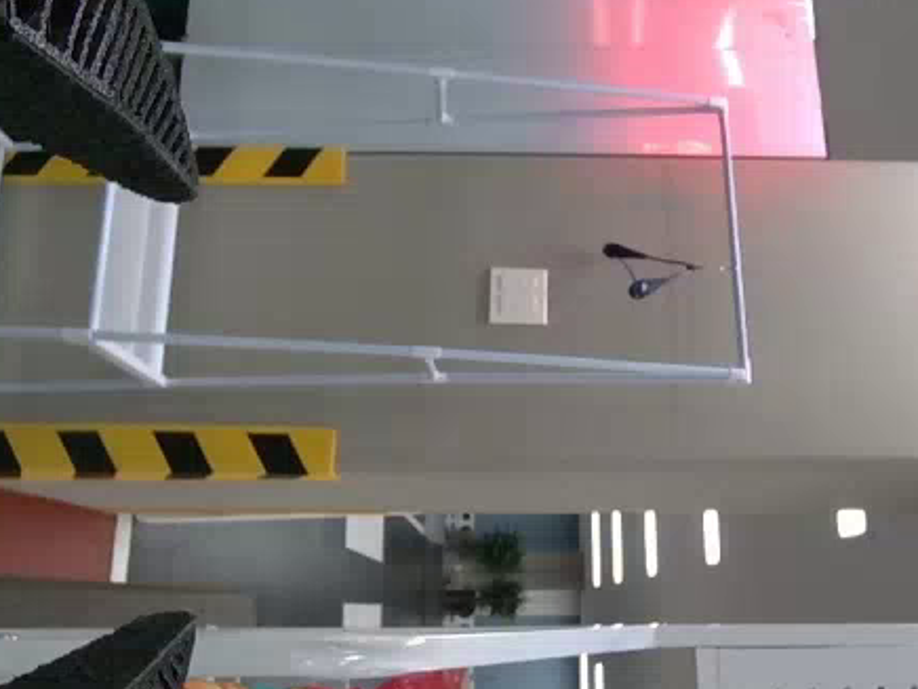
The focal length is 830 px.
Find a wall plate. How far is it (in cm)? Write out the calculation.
Location: (521, 296)
Opposite edges: (489, 297), (548, 297)
Size in pixels = 548 - 489 = 59 px
Physical size: about 12.2 cm
Depth = focal length * physical size / size in pixels = 830 * 12.2 / 59 = 171.6 cm
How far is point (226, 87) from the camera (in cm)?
186.8
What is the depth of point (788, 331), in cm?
169.8
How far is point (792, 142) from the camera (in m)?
1.869
